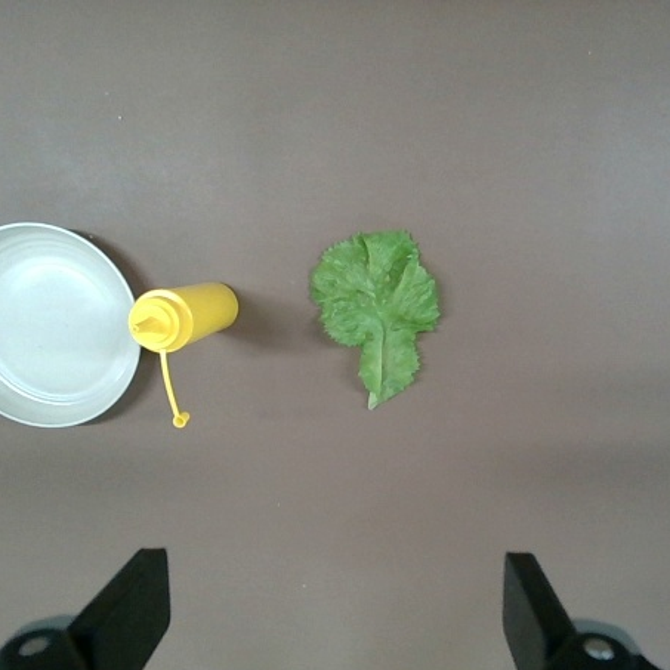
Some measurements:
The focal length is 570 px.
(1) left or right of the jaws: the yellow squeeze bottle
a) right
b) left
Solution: b) left
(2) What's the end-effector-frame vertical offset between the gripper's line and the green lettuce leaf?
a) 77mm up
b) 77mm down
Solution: a) 77mm up
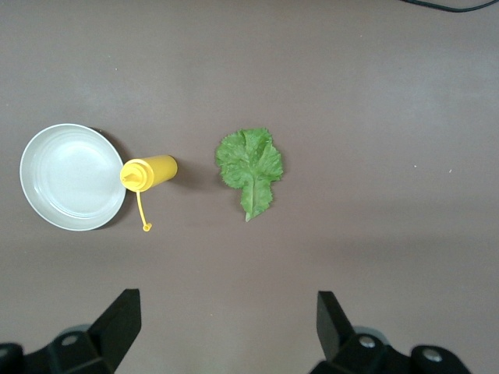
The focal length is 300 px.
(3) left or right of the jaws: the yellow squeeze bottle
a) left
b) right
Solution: a) left
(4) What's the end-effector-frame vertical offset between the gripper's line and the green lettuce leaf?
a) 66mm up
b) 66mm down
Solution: a) 66mm up
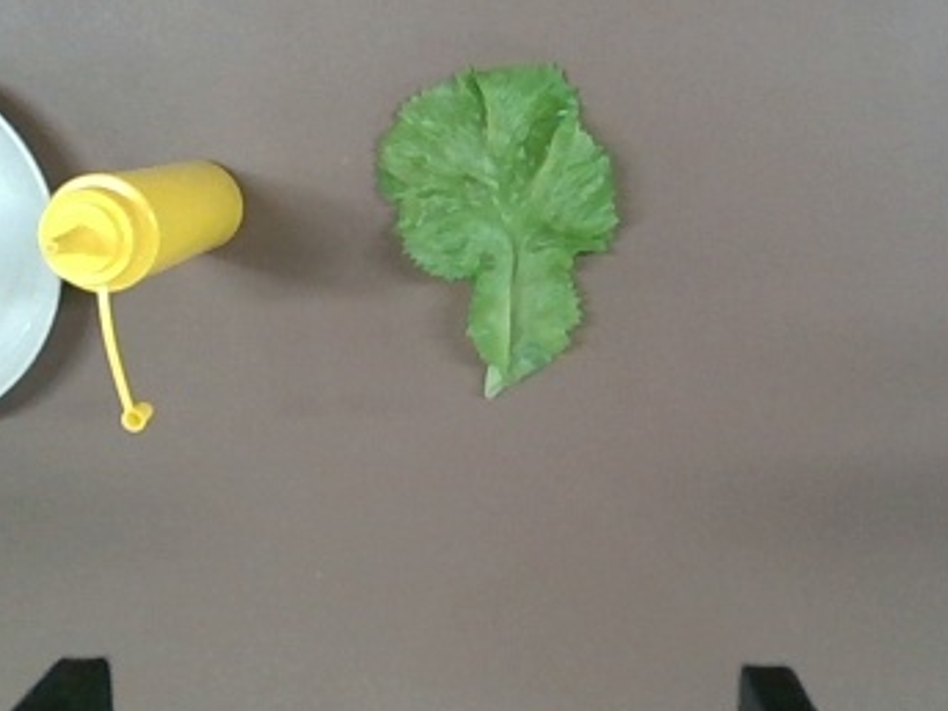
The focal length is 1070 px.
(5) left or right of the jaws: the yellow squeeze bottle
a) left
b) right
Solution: a) left
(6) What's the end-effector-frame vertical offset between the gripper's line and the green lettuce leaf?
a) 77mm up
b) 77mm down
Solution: a) 77mm up
